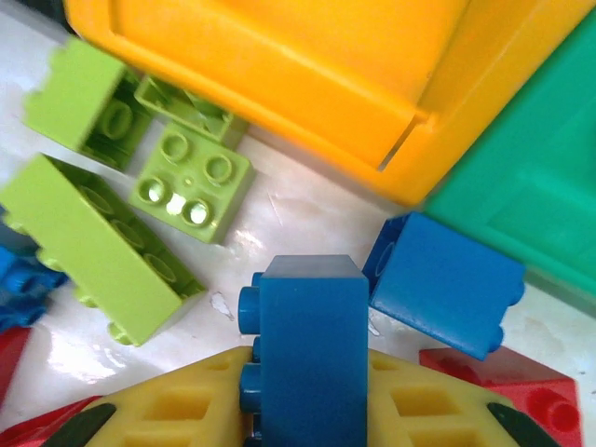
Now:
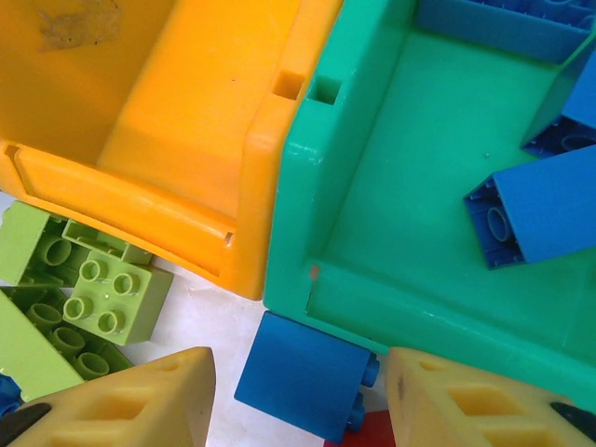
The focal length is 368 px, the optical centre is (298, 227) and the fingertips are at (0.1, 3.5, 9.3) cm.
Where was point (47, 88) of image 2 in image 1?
out of view
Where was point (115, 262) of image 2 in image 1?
[203, 140]
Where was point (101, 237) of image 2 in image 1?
[181, 109]
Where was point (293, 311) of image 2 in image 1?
[470, 218]
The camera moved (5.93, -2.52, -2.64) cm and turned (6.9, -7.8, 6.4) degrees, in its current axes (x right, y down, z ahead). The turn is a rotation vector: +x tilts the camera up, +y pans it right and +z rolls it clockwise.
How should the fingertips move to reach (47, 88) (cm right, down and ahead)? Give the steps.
Same point in image 1: out of view, so can't triangulate
Estimated depth ≈ 14.3 cm
Right of the camera ≈ -9.9 cm
Down from the camera ≈ -5.5 cm
Offset = (right, down, depth) - fingertips = (-9.9, -5.5, 14.3) - (0.1, 3.5, 9.3) = (-10.0, -9.0, 5.0) cm
Would the fingertips close on that exact spot? no
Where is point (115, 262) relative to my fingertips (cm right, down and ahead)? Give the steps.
Same point in image 1: (203, 140)
Lens distortion: small
Corrected for the turn = (203, 140) rotated by (-6.9, 7.8, -6.4) degrees = (250, 195)
Disparity in x = 250 - 115 = 135 px
Pixels from centre = 250 - 298 = -48 px
Depth = (focal length × move right - pixels from centre × move ahead) / disparity = (368 × 5.93 - (-48) × (-2.64)) / 135 = (2182.24 - 126.72) / 135 = 2055.52 / 135 = 15.2 cm
Right of the camera = (x - centre x) × depth / focal length = (115 - 298) × 15.2 / 368 = -7.6 cm
Down from the camera = (y - centre y) × depth / focal length = (262 - 227) × 15.2 / 368 = 1.4 cm
Offset = (right, down, depth) - fingertips = (-7.6, 1.4, 15.2) - (0.1, 3.5, 9.3) = (-7.7, -2.1, 5.9) cm
Would the fingertips close on that exact spot? no
